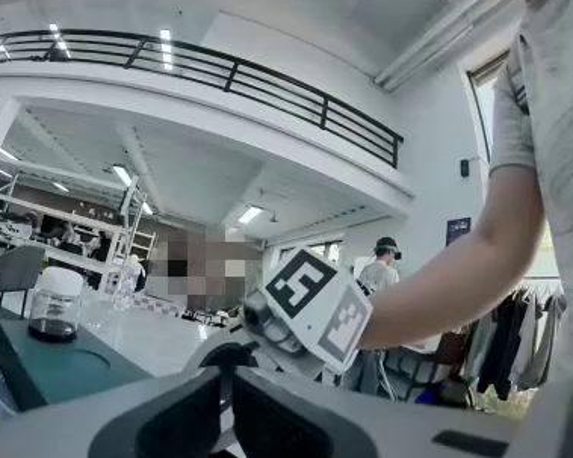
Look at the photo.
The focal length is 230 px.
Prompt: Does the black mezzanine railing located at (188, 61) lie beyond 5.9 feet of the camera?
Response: yes

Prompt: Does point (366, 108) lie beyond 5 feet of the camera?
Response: yes

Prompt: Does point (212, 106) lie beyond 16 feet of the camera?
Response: no

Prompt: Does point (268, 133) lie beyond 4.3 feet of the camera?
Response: yes

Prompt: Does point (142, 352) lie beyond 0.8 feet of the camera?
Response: yes

